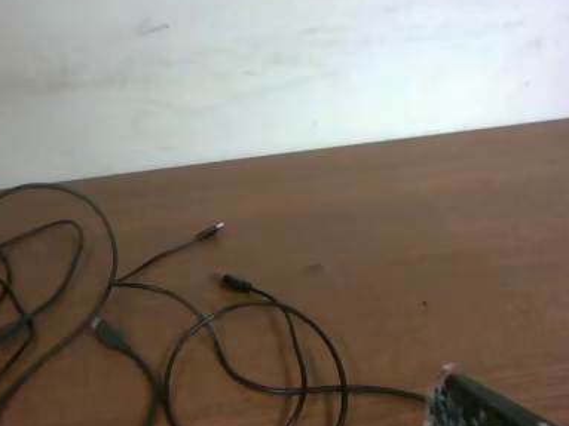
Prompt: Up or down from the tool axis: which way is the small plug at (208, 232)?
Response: down

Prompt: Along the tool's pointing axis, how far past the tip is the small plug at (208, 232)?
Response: 35.0 cm

